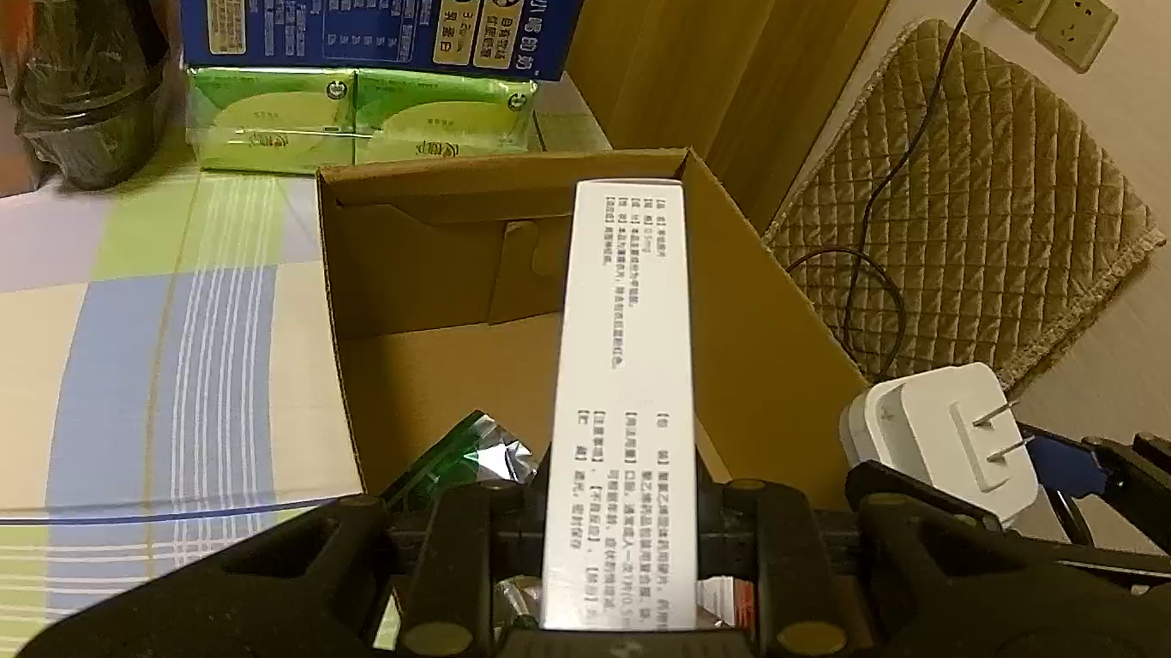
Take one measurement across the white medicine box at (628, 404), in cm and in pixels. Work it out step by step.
Real size ≈ 2.4 cm
Opposite edges: (554, 404), (693, 404)
Size in pixels = 693 - 554 = 139 px
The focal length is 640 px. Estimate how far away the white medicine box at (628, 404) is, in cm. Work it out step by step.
Depth = focal length * real size / size in pixels = 640 * 2.4 / 139 = 11.1 cm
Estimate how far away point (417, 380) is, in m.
0.351
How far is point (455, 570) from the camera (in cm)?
7.4
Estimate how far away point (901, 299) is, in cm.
73.8
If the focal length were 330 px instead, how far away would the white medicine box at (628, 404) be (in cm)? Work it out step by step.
Depth = focal length * real size / size in pixels = 330 * 2.4 / 139 = 5.7 cm
